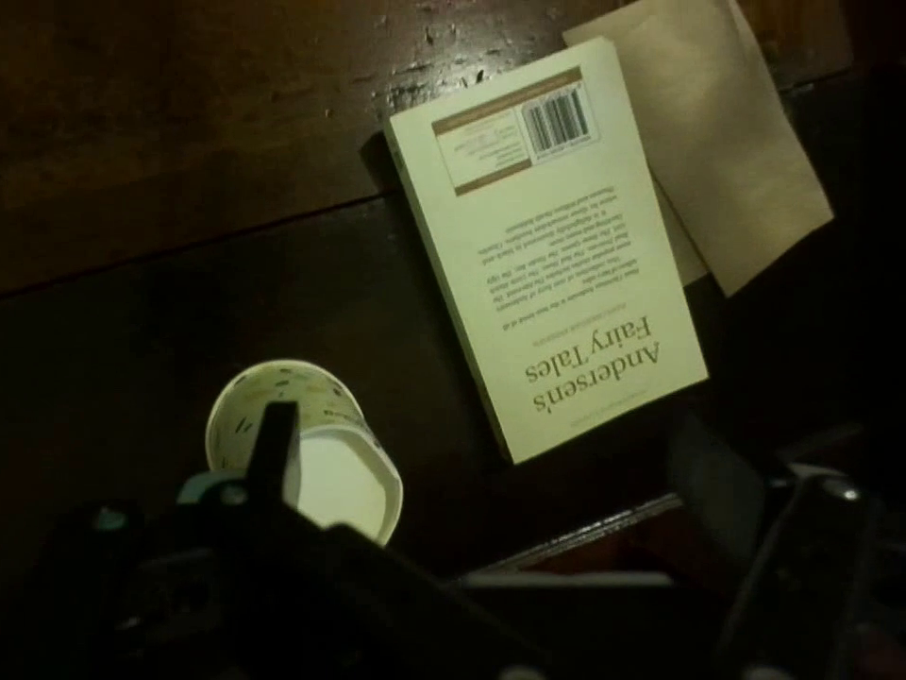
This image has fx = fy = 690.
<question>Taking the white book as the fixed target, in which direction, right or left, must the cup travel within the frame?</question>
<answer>right</answer>
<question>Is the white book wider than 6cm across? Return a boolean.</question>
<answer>true</answer>
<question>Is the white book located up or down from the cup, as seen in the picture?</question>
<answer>up</answer>
